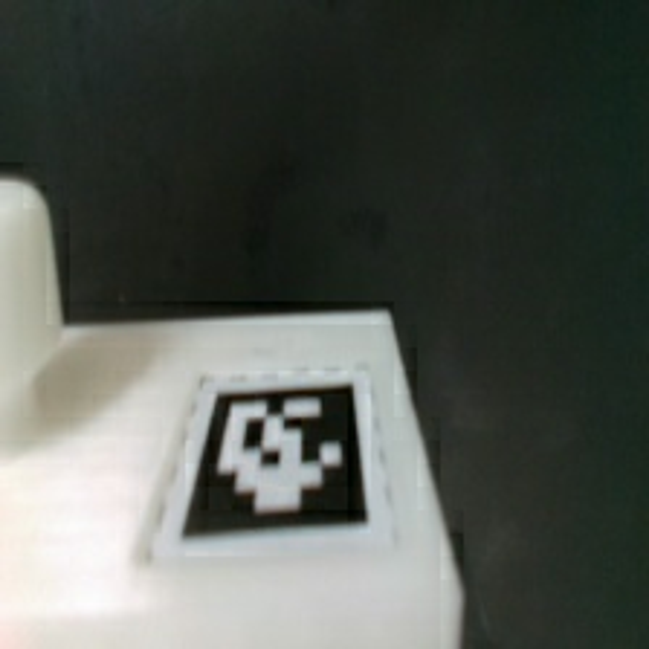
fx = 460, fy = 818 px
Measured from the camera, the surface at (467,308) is 141 mm away.
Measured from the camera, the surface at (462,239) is 137 mm away.
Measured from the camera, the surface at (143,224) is 132 mm away.
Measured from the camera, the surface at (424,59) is 128 mm away.
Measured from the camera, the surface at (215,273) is 135 mm away.
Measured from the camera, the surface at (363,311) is 139 mm away.
